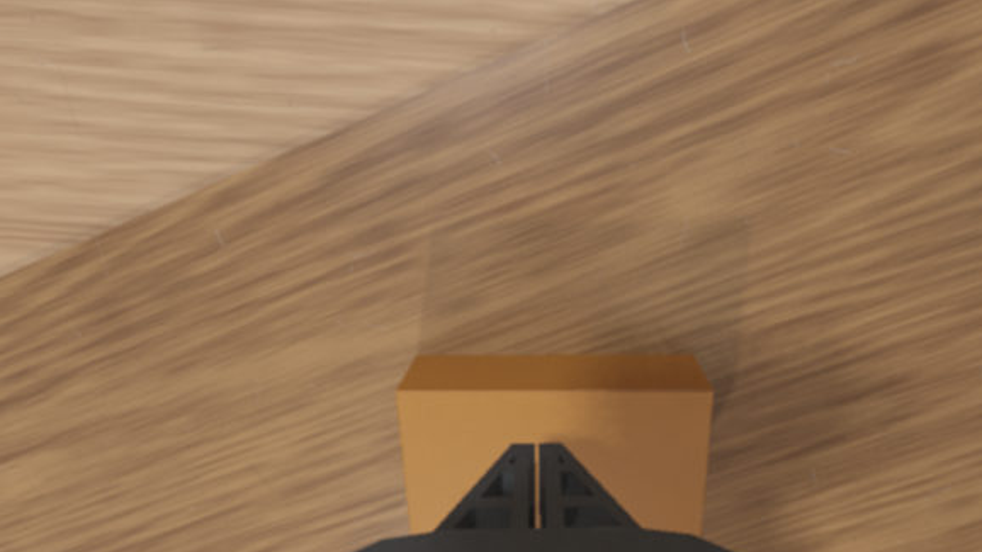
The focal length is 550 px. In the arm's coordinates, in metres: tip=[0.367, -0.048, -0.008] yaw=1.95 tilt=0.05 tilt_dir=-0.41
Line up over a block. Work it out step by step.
Block: pixel (573, 405)
Spot straight below the gripper: (539, 396)
Error right in the picture ≈ 0.010 m
Error up in the picture ≈ -0.003 m
Picture right, in the arm's axes = (cos(yaw), sin(yaw)) = (cos(1.95), sin(1.95)) = (-0.370, 0.929)
Picture up, in the arm's axes = (-sin(yaw), cos(yaw)) = (-0.929, -0.370)
Move = error right × picture right + error up × picture up = 0.010 × (-0.370, 0.929) + (-0.003) × (-0.929, -0.370) = (-0.001, 0.010) m
Target = tip + move = (0.367, -0.048) + (-0.001, 0.010) = (0.366, -0.038) m
Distance to move = √((-0.001)² + 0.010²) = 0.010 m
Lined up before moving (within 0.02 m)? 0.010 < 0.02, so yes
